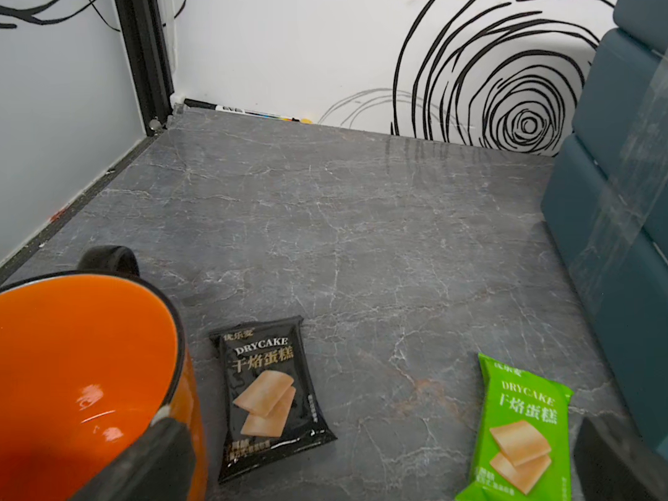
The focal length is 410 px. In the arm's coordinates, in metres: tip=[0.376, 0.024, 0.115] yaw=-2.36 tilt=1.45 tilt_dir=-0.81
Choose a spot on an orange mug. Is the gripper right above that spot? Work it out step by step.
Orange mug: pixel (17, 440)
Spot straight below the gripper: below the image
Offset right in the image ≈ -0.134 m
Offset up in the image ≈ 0.036 m
Image right, in the arm's axes = (cos(yaw), sin(yaw)) = (cos(-2.36), sin(-2.36)) = (-0.710, -0.704)
Image up, in the arm's axes = (-sin(yaw), cos(yaw)) = (0.704, -0.710)
Move = offset right × image right + offset up × image up = -0.134 × (-0.710, -0.704) + 0.036 × (0.704, -0.710) = (0.120, 0.069) m
Target = tip + move = (0.376, 0.024) + (0.120, 0.069) = (0.496, 0.093) m
Distance to move = √(0.120² + 0.069²) = 0.138 m
Lined up (within 0.02 m)? 0.138 ≥ 0.02, so no
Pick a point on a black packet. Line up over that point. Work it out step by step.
Black packet: pixel (256, 347)
Spot straight below the gripper: below the image
Offset right in the image ≈ -0.056 m
Offset up in the image ≈ 0.093 m
Image right, in the arm's axes = (cos(yaw), sin(yaw)) = (cos(-2.36), sin(-2.36)) = (-0.710, -0.704)
Image up, in the arm's axes = (-sin(yaw), cos(yaw)) = (0.704, -0.710)
Move = offset right × image right + offset up × image up = -0.056 × (-0.710, -0.704) + 0.093 × (0.704, -0.710) = (0.105, -0.027) m
Target = tip + move = (0.376, 0.024) + (0.105, -0.027) = (0.481, -0.003) m
Distance to move = √(0.105² + (-0.027)²) = 0.108 m
Lined up before the move (within 0.02 m)? 0.108 ≥ 0.02, so no
